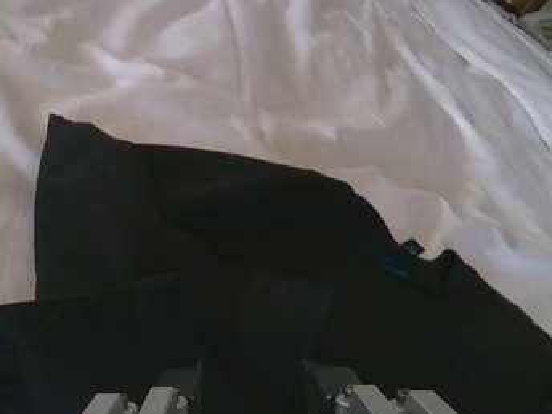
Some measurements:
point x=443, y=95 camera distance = 937 mm
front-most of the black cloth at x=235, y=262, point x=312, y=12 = the black cloth at x=235, y=262
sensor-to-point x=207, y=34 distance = 586 mm
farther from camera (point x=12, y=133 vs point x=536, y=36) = point x=536, y=36
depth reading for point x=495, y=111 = 1008 mm
